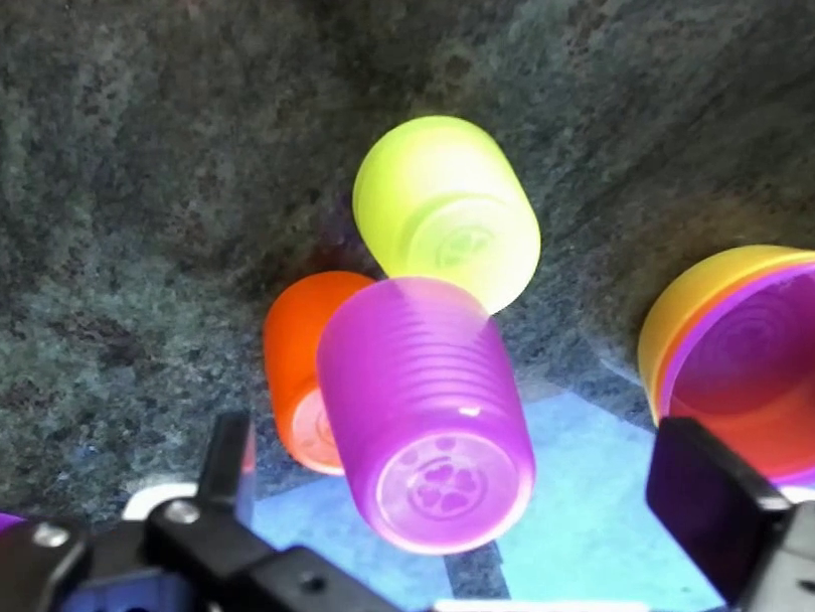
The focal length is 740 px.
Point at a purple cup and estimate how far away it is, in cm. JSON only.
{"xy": [421, 373], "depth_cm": 23.1}
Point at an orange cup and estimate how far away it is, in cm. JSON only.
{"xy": [300, 343], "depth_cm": 32.8}
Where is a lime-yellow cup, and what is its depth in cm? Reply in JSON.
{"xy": [441, 191], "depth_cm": 27.7}
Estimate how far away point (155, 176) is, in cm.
34.6
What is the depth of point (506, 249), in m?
0.279
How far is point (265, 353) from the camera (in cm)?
36.2
